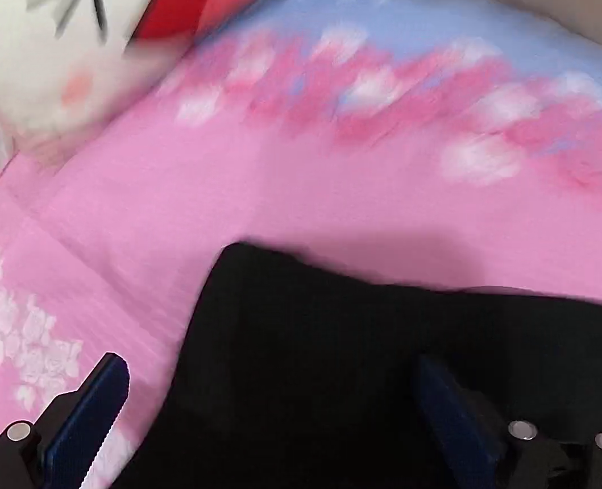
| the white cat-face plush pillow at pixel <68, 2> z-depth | 199 mm |
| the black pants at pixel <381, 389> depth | 114 mm |
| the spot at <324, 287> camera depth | 139 mm |
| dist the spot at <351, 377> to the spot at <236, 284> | 61 mm |
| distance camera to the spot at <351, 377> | 117 mm |
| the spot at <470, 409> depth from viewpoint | 78 mm |
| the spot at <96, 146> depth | 257 mm |
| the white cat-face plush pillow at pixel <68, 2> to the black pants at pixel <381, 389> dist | 351 mm |
